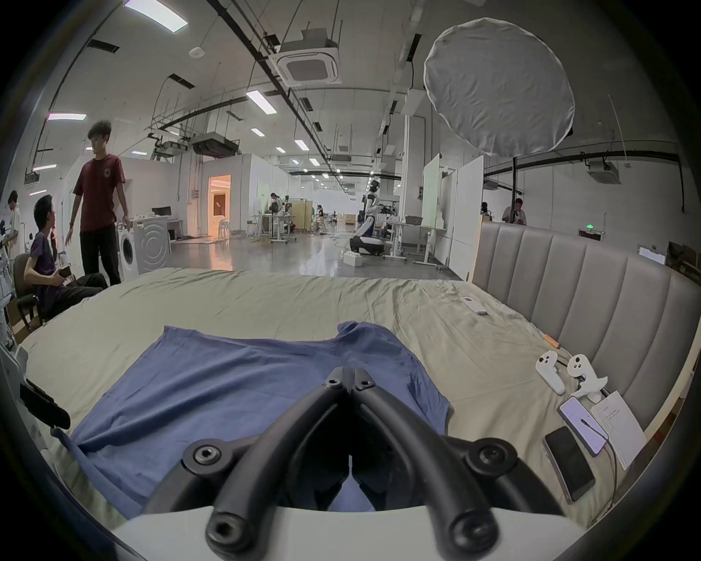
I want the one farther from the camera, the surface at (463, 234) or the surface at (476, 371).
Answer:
the surface at (463, 234)
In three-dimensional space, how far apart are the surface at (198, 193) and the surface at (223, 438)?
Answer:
~27.9 feet
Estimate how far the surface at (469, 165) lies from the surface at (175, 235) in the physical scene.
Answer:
~27.8 feet
